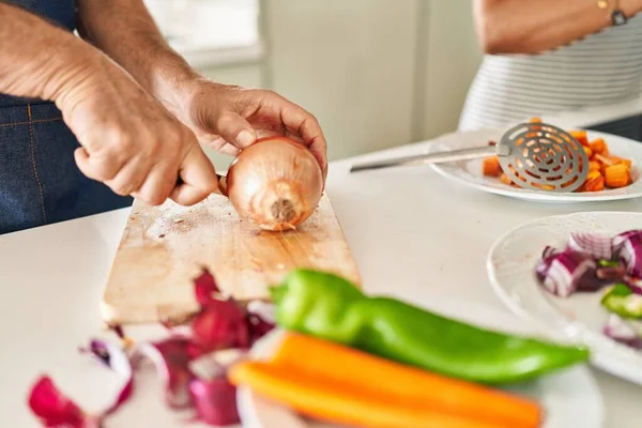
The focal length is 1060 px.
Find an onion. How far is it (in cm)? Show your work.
Position in the image: (275, 183)
Endpoints: (227, 186), (323, 181)
Size in the image = sqrt((323 - 227)^2 + (186 - 181)^2) = 96 px
Actual size ≈ 8.5 cm
Depth = focal length * actual size / size in the image = 1060 * 8.5 / 96 = 93.9 cm
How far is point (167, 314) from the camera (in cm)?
83.4
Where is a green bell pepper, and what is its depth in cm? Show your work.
Position in the image: (411, 332)
Endpoints: (272, 295), (586, 360)
Size in the image = sqrt((586 - 272)^2 + (360 - 295)^2) = 321 px
Actual size ≈ 21.0 cm
Depth = focal length * actual size / size in the image = 1060 * 21.0 / 321 = 69.3 cm
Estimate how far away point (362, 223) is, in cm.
101.4
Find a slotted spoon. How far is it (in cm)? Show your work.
Position in the image: (519, 157)
Endpoints: (352, 166), (587, 157)
Size in the image = sqrt((587 - 352)^2 + (166 - 157)^2) = 235 px
Actual size ≈ 23.8 cm
Depth = focal length * actual size / size in the image = 1060 * 23.8 / 235 = 107.4 cm
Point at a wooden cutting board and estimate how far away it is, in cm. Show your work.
Position in the image: (217, 249)
Endpoints: (110, 273), (344, 237)
Size in the image = sqrt((344 - 110)^2 + (273 - 237)^2) = 237 px
Actual size ≈ 20.4 cm
Depth = focal length * actual size / size in the image = 1060 * 20.4 / 237 = 91.2 cm
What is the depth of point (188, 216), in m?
1.000
